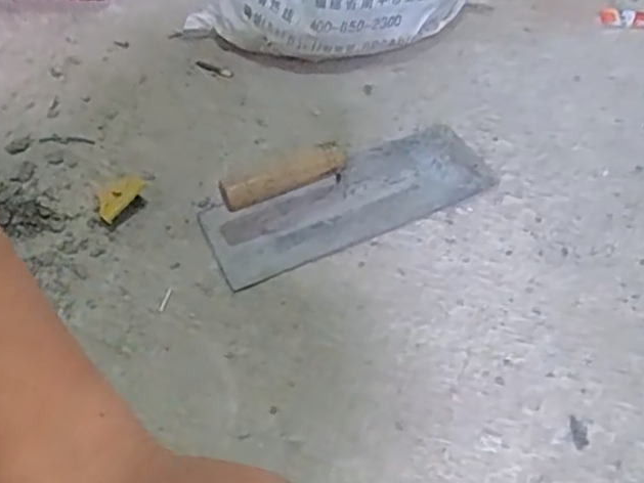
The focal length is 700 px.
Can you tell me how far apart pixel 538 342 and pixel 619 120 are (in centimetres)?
30.2

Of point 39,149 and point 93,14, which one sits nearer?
point 39,149

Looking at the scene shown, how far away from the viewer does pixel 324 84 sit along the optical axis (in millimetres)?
810

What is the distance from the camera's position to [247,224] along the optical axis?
0.674 meters

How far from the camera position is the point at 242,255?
0.658 meters

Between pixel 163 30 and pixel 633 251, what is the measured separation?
58.6cm

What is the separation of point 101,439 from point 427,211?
1.573 feet

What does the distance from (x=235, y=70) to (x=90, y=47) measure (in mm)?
194

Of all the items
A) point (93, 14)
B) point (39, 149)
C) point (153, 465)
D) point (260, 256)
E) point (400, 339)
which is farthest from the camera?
point (93, 14)

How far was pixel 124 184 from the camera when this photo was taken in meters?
0.706

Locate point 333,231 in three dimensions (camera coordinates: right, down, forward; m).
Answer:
(0.011, -0.009, 0.667)

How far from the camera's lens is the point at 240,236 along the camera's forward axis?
2.193 ft

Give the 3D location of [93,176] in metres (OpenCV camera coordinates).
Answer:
(-0.236, -0.067, 0.714)

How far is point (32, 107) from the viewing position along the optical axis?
0.776 m

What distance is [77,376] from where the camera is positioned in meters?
0.257

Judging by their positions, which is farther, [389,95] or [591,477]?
[389,95]

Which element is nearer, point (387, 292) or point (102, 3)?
point (387, 292)

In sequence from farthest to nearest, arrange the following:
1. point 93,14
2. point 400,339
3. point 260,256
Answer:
1. point 93,14
2. point 260,256
3. point 400,339

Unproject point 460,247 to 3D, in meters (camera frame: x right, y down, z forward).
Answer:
(0.127, 0.005, 0.654)

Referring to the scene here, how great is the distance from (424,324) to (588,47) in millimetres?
448

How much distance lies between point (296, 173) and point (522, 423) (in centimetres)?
28.0

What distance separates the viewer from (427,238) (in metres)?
0.660

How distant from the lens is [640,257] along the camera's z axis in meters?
0.643
